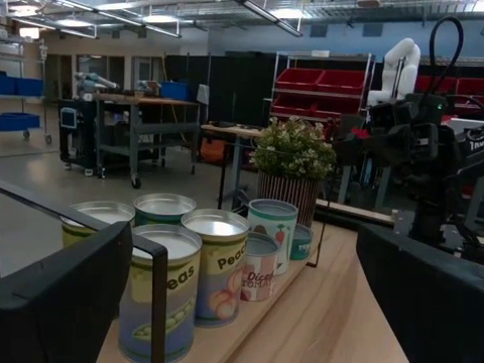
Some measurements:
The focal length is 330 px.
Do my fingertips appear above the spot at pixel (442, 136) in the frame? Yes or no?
No.
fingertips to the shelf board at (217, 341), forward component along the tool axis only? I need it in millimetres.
Approximately 140 mm.
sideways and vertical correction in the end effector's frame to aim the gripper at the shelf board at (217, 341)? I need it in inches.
Left 0.6 in; down 7.3 in.
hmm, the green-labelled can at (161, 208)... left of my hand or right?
Left.
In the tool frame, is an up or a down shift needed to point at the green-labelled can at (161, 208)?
Down.
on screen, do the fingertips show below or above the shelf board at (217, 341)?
Above.
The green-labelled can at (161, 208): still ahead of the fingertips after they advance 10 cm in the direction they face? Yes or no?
Yes.
